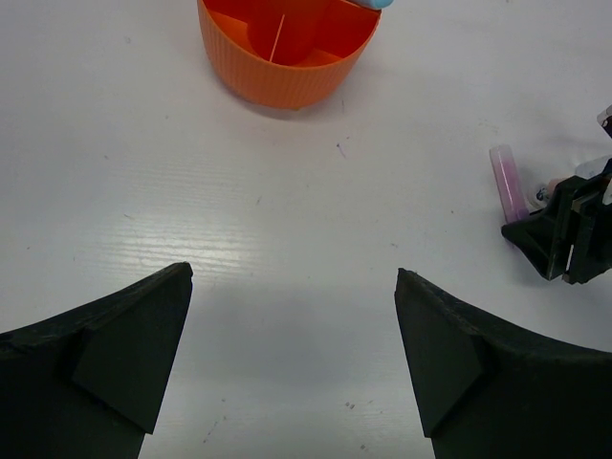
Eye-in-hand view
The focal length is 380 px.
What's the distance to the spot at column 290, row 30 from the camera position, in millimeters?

The depth of the spot at column 290, row 30 is 300 mm.

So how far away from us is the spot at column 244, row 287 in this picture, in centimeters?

The camera is separated from the spot at column 244, row 287 by 34.6 cm.

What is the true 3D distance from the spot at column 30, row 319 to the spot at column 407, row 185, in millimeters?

The real-world distance between the spot at column 30, row 319 and the spot at column 407, row 185 is approximately 366 mm.

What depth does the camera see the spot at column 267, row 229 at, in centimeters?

The distance from the camera to the spot at column 267, row 229 is 35.7 cm.

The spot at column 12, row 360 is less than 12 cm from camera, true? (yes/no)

Yes

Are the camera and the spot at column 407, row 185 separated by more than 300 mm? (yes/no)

Yes

